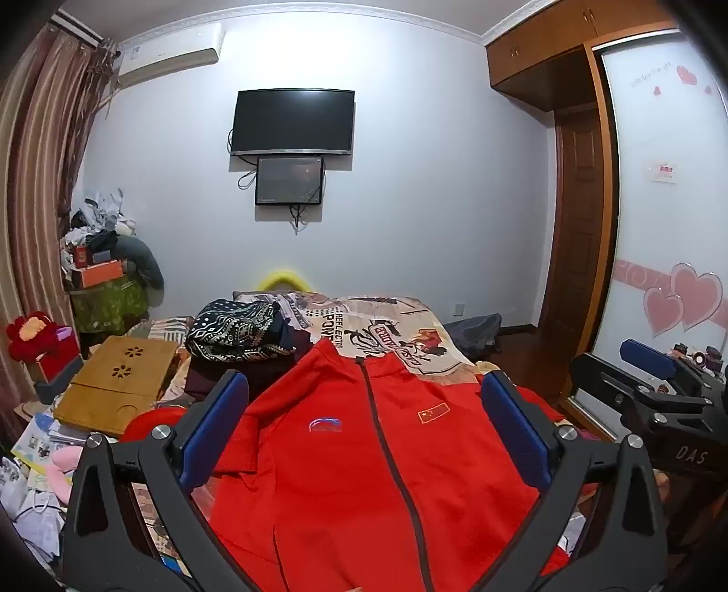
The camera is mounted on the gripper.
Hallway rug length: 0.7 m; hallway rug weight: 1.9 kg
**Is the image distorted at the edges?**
Yes, by a wide-angle lens

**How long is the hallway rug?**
The hallway rug is 0.7 m long.

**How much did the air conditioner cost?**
Can't tell from the photo

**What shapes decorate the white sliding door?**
Pink hearts

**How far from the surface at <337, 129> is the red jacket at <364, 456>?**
1.60 m

